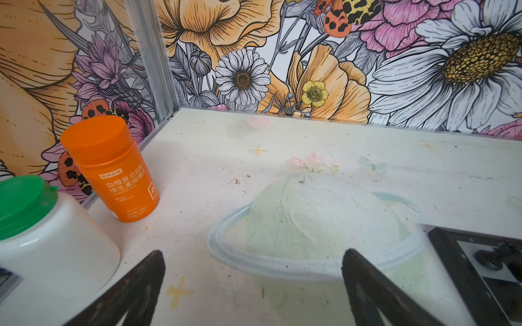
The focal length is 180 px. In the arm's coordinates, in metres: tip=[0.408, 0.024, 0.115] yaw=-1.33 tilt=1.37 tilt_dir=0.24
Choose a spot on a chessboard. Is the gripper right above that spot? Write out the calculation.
Chessboard: pixel (452, 262)
Where the gripper would land: (250, 321)
Gap right in the image ≈ 0.205 m
Gap up in the image ≈ 0.040 m
Image right, in the arm's axes = (cos(yaw), sin(yaw)) = (cos(-1.33), sin(-1.33)) = (0.238, -0.971)
Image up, in the arm's axes = (-sin(yaw), cos(yaw)) = (0.971, 0.238)
Move = gap right × image right + gap up × image up = 0.205 × (0.238, -0.971) + 0.040 × (0.971, 0.238) = (0.088, -0.190) m
Goal = tip + move = (0.408, 0.024) + (0.088, -0.190) = (0.496, -0.166) m
Distance to move = √(0.088² + (-0.190)²) = 0.209 m
Lined up (within 0.02 m)? 0.209 ≥ 0.02, so no
